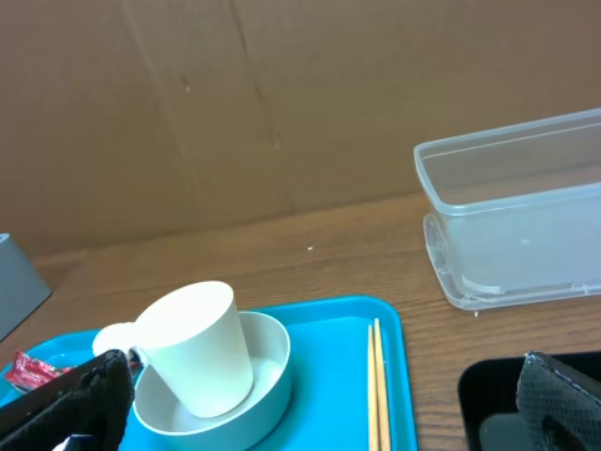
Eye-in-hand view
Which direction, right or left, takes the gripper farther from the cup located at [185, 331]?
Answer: right
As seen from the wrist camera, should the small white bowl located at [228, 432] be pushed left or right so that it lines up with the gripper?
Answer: right
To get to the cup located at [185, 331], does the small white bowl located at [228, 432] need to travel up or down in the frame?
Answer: up
